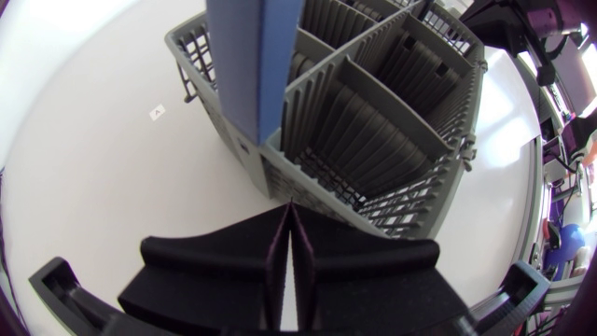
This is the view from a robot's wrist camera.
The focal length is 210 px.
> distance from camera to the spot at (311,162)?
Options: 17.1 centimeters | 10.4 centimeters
17.1 centimeters
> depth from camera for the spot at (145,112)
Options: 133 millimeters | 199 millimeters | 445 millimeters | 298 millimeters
199 millimeters
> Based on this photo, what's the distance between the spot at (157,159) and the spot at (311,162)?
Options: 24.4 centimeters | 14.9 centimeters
14.9 centimeters
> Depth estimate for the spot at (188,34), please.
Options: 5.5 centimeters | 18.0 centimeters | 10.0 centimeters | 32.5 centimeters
10.0 centimeters
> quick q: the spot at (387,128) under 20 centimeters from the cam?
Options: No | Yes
Yes
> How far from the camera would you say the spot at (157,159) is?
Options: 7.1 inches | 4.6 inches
7.1 inches
